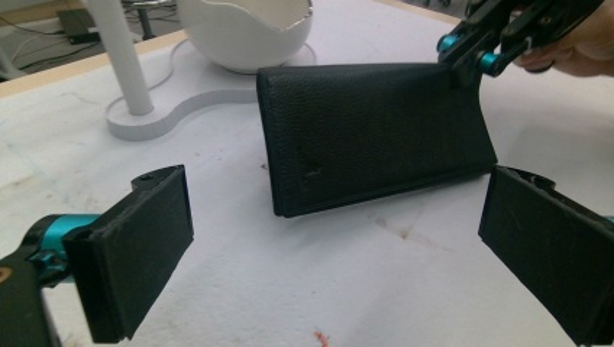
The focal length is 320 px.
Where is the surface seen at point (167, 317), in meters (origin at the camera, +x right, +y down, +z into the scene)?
(-0.076, 0.078, 0.169)

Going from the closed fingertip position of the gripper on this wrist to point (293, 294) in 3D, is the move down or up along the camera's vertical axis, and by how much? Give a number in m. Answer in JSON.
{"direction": "down", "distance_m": 0.063}

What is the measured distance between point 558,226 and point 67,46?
2.238m

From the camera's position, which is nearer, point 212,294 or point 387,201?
point 212,294

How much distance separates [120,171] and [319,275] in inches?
6.76

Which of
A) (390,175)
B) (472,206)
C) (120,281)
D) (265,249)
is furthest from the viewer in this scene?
(472,206)

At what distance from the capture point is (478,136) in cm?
25.6

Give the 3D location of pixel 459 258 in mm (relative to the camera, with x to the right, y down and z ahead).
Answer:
(102, 57, 210)

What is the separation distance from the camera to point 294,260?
0.653 ft

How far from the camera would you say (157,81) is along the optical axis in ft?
1.034

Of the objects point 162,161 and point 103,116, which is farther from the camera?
point 103,116

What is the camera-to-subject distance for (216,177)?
245 millimetres

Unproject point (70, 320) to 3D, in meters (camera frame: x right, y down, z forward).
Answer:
(-0.124, 0.077, 0.164)

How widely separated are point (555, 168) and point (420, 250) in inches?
7.04

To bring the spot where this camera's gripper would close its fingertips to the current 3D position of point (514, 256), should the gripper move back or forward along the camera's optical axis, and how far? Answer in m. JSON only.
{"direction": "back", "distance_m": 0.026}

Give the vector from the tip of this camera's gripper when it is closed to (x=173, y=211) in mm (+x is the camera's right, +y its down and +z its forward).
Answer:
(-46, 3, -29)

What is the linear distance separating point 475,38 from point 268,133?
0.181 m

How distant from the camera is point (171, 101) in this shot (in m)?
0.291

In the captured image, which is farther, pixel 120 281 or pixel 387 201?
pixel 387 201

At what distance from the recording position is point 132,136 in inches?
10.46

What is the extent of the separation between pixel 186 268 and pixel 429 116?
0.201 metres

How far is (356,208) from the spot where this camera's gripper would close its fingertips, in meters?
0.125

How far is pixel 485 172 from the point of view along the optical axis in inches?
10.36

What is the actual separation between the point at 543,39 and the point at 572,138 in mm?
148

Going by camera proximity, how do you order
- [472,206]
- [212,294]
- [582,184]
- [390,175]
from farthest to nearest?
[582,184], [472,206], [390,175], [212,294]

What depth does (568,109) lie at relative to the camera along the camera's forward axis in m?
0.370

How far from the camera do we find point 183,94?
11.87 inches
